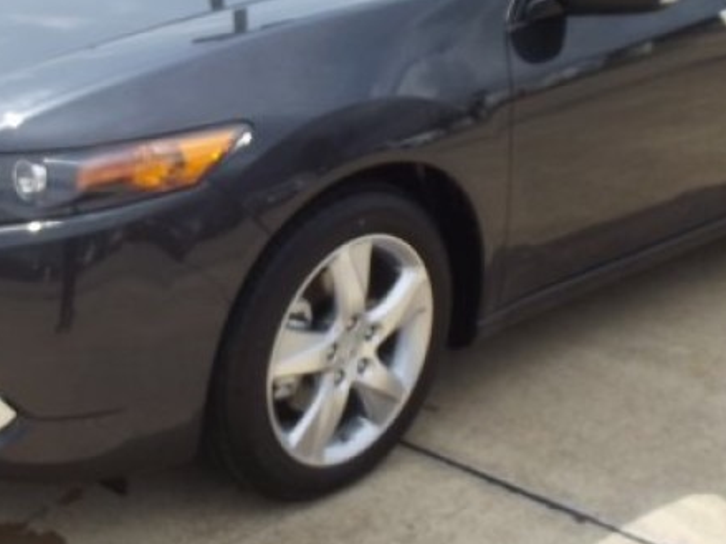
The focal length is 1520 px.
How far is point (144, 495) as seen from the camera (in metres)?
3.39

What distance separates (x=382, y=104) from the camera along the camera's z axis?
3256 mm

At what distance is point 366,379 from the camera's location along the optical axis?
11.2ft

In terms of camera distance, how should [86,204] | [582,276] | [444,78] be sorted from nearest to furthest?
[86,204], [444,78], [582,276]

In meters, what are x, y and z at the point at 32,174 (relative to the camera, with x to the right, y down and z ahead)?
(-0.62, -0.18, 2.81)

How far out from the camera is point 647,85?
13.1ft

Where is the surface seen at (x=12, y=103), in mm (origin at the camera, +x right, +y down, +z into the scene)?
(-677, -325, 2900)

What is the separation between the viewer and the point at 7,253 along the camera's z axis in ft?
9.11

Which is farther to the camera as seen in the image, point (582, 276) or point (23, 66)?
point (582, 276)

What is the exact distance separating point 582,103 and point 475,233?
1.54ft

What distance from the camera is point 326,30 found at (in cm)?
327

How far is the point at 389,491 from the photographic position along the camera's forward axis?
138 inches

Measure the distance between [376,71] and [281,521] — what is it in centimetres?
99

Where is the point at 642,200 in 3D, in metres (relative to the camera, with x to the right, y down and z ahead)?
(0.75, -0.19, 4.12)

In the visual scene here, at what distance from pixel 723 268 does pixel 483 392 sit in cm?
138

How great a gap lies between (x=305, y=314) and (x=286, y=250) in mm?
224

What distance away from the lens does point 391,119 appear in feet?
10.7

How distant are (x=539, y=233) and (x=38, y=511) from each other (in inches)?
54.2

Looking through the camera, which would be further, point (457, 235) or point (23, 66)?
point (457, 235)

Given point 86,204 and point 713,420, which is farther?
point 713,420

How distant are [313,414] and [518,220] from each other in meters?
0.75

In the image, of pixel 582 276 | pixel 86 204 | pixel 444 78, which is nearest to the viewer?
pixel 86 204

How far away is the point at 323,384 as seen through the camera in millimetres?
3331
